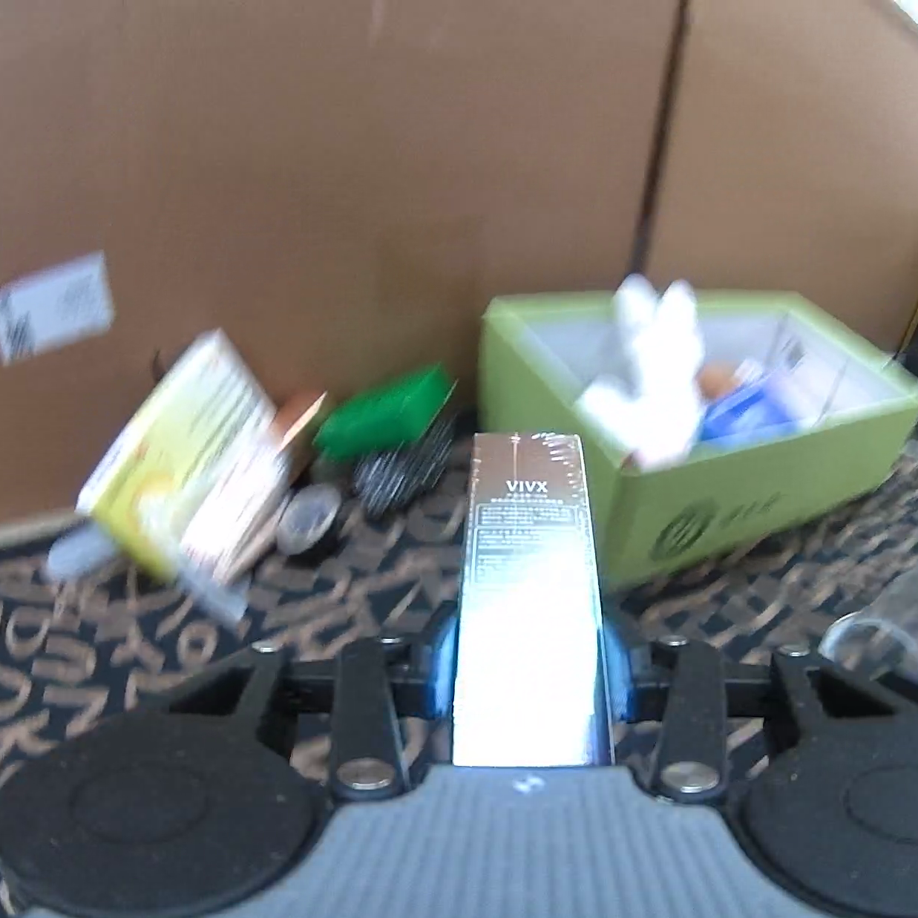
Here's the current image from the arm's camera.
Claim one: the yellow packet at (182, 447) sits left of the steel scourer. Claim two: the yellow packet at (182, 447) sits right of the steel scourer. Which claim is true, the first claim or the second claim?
the first claim
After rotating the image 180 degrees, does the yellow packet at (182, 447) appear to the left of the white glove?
no
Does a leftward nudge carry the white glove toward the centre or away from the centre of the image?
toward the centre
